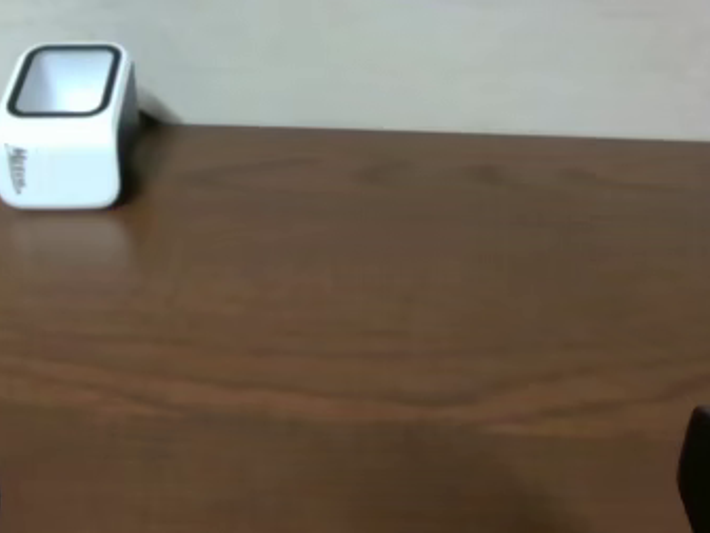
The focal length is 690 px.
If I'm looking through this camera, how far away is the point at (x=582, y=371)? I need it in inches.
That's 13.9 inches.
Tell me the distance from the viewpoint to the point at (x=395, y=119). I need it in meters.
That's 0.598 meters.
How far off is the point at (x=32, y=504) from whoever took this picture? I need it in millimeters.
About 275 millimeters.
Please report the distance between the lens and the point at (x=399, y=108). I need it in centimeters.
59.3 centimeters.
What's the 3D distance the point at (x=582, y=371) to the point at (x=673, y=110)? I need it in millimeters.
Roughly 341 millimeters in a straight line.
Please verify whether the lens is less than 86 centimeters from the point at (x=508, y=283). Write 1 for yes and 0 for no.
1
